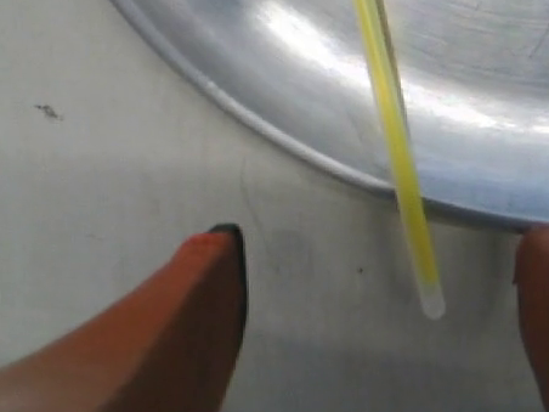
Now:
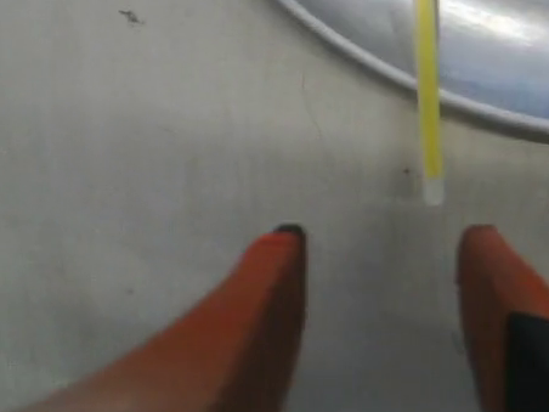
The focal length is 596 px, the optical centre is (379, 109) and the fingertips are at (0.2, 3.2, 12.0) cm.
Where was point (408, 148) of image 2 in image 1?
[361, 246]
